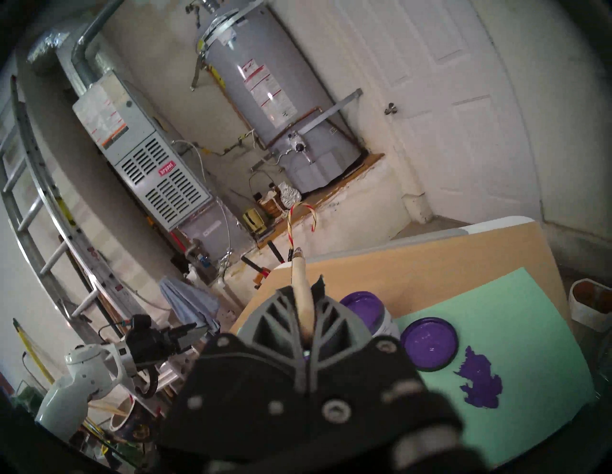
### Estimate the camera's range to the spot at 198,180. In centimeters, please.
138.9 cm

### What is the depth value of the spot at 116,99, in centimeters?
114.1 cm

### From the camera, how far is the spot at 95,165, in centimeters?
149.0 cm

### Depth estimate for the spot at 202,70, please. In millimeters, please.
1740 mm

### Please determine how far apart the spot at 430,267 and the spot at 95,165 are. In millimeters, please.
2160 mm

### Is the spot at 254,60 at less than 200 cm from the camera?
yes

